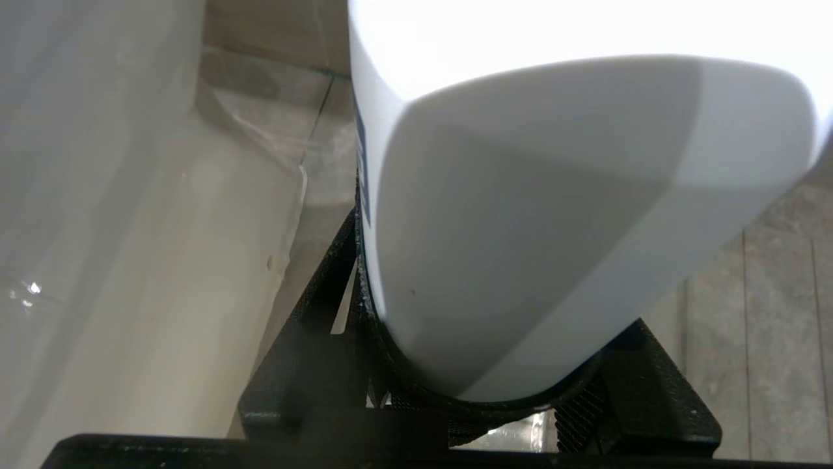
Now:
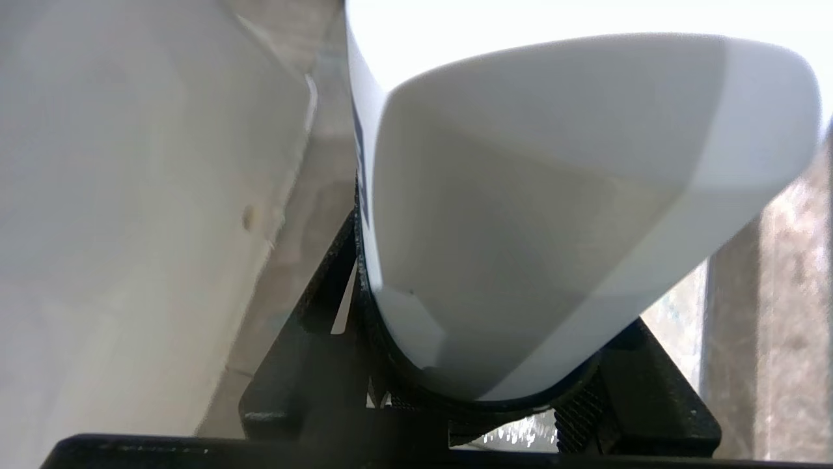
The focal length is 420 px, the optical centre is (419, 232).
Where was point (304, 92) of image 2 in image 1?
[297, 176]
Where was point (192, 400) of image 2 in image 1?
[242, 371]
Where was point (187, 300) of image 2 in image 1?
[240, 312]
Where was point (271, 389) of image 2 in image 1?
on the gripper
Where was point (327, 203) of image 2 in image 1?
[316, 249]
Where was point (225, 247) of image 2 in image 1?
[258, 280]
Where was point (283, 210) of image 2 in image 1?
[288, 255]
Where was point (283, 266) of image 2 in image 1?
[290, 290]
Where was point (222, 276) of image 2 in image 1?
[257, 298]
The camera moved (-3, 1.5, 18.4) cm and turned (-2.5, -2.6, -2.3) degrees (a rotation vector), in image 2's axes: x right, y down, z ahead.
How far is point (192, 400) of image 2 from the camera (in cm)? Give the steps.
Same point in image 1: (242, 371)
Lens distortion: small
With the camera's turn undone = (242, 371) rotated by (2.5, 2.6, 2.3) degrees = (261, 342)
Disparity in x = 261 - 192 = 69 px
Pixels from centre = 261 - 419 = -158 px
Depth = (focal length * move right - pixels from centre * move ahead) / disparity = (420 * (-3) - (-158) * 18.4) / 69 = (-1260 - (-2907.2)) / 69 = 1647.2 / 69 = 23.9 cm
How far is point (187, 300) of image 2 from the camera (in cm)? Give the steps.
Same point in image 1: (240, 312)
Lens distortion: small
With the camera's turn undone = (240, 312) rotated by (2.5, 2.6, 2.3) degrees = (261, 285)
Disparity in x = 261 - 187 = 74 px
Pixels from centre = 261 - 419 = -158 px
Depth = (focal length * move right - pixels from centre * move ahead) / disparity = (420 * (-3) - (-158) * 18.4) / 74 = (-1260 - (-2907.2)) / 74 = 1647.2 / 74 = 22.3 cm
